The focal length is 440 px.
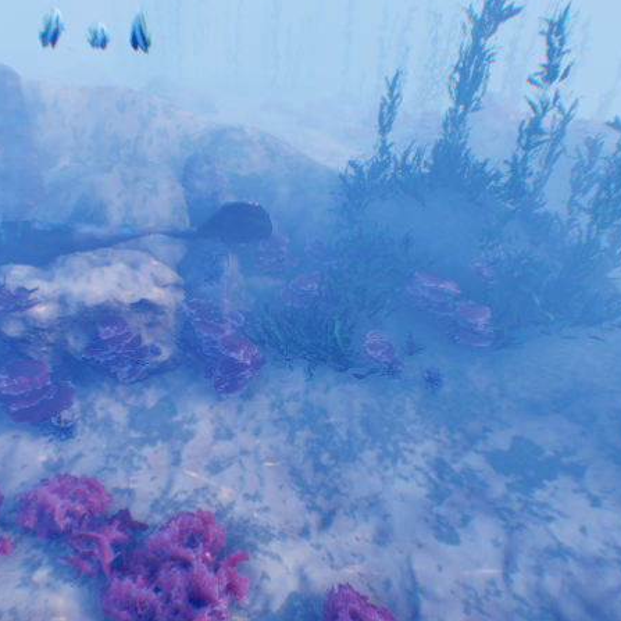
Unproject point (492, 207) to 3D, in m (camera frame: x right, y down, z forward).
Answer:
(5.15, -2.85, 13.45)

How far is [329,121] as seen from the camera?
35.4 metres

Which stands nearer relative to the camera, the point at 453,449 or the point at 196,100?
the point at 453,449

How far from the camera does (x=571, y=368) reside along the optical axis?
10.3m

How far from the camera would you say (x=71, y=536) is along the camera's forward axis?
20.7ft

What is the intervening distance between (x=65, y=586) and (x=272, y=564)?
3066mm

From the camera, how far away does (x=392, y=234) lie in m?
13.2

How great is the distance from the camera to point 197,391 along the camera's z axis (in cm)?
1019

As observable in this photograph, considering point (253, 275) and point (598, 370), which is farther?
point (253, 275)

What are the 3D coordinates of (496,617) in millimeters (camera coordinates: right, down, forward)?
(2673, 4427, 6154)

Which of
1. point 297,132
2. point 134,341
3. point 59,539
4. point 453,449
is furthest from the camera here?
point 297,132

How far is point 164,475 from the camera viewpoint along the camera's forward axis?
8.37 metres

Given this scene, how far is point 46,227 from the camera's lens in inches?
429

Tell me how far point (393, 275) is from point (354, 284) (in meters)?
1.10

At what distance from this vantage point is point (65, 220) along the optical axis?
472 inches

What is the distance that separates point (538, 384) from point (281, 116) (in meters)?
31.0

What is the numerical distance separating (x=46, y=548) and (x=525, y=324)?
11527mm

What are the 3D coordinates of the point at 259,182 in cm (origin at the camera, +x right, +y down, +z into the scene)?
(-169, -402, 1466)

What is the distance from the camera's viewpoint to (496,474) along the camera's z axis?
830 centimetres

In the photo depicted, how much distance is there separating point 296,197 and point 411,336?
5.84 meters

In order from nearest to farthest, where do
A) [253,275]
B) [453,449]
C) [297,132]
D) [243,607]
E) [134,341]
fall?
[243,607] → [453,449] → [134,341] → [253,275] → [297,132]

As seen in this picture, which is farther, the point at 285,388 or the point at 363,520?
the point at 285,388

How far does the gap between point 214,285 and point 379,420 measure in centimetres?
541
